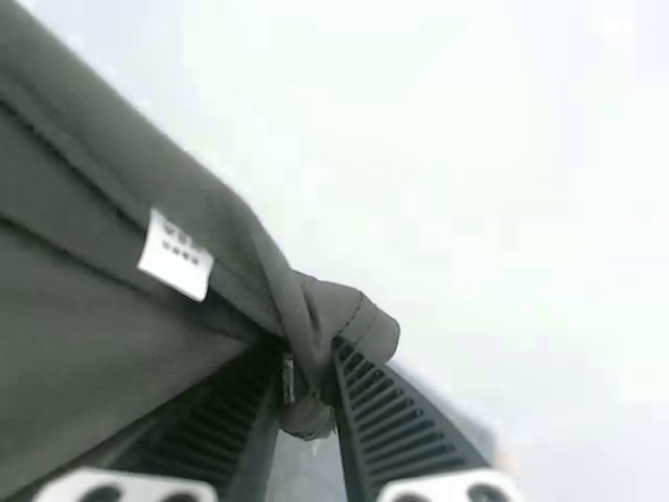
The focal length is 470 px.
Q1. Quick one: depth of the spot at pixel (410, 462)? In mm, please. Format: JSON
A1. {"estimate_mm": 84}

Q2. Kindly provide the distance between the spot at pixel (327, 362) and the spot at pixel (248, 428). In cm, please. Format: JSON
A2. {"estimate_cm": 3.7}

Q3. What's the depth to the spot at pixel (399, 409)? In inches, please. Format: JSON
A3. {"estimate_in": 3.8}

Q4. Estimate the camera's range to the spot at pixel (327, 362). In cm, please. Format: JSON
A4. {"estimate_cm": 12.5}

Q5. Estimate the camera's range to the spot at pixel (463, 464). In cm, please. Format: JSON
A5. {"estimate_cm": 8.2}

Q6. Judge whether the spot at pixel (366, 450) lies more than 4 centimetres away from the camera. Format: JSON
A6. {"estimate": true}

